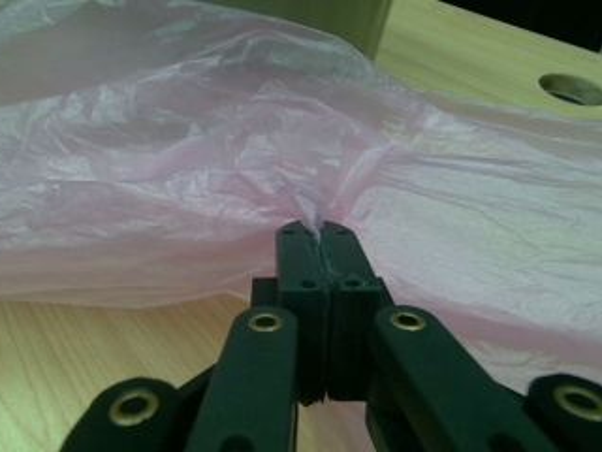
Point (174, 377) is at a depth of 5.8 inches.
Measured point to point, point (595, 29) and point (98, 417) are 83.4 inches apart.
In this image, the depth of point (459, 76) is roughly 12.8 inches.
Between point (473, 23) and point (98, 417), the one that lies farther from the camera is point (473, 23).
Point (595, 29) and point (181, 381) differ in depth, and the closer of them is point (181, 381).
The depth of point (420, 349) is 2.5 inches.
